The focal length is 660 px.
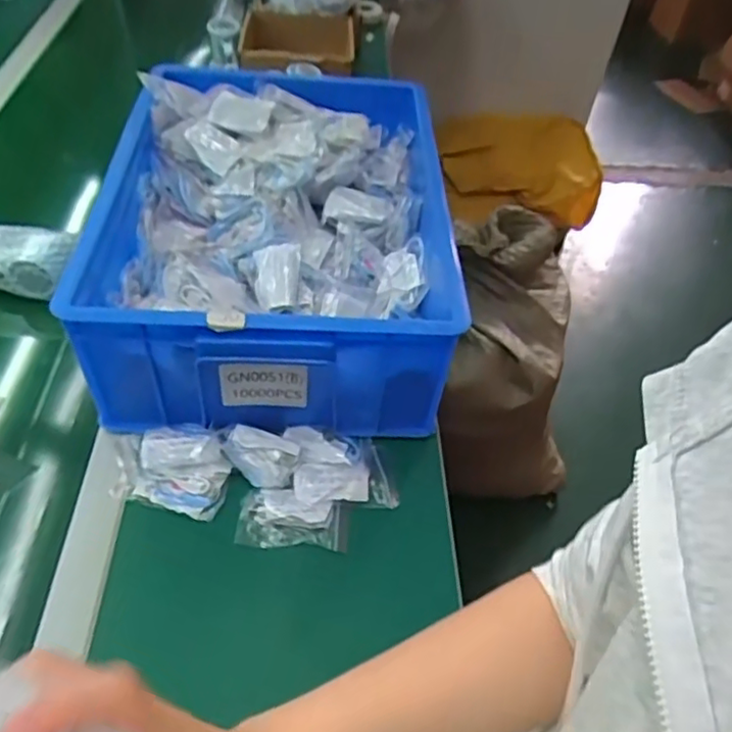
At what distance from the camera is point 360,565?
578mm

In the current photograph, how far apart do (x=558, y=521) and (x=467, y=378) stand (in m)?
0.642

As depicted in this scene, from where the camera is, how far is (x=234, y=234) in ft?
2.359

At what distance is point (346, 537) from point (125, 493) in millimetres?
202

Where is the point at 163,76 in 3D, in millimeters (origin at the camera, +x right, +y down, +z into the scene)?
(-234, -335, 762)

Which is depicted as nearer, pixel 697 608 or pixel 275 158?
pixel 697 608

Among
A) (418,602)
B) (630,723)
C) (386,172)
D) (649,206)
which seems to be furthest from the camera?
(649,206)

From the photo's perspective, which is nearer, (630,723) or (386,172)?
(630,723)

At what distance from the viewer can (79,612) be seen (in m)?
0.579

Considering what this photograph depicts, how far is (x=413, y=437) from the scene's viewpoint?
2.175 ft

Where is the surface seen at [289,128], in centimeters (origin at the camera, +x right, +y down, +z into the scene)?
(-8.7, -27.1, 74.9)

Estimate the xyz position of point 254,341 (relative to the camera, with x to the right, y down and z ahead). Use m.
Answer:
(-0.091, -0.020, 0.538)

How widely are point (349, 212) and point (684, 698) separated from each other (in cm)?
60.1

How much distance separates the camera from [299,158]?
2.348 feet

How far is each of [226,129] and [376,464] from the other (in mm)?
422

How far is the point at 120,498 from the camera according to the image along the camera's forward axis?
1.945 ft

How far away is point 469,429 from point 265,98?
66.5cm

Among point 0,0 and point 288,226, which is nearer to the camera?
point 288,226

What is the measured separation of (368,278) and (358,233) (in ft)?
0.165

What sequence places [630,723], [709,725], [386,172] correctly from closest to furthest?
[709,725], [630,723], [386,172]

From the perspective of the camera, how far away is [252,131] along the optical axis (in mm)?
755

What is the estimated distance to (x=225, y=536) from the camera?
585mm

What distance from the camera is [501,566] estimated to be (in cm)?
148.9
